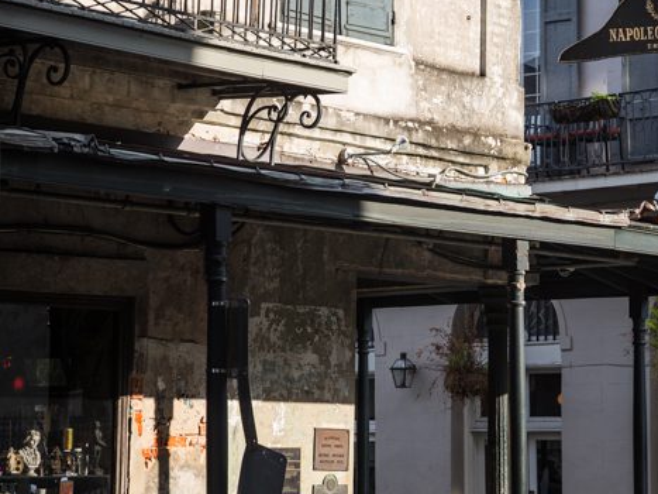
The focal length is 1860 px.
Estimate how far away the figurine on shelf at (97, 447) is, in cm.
1190.6
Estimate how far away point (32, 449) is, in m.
11.625
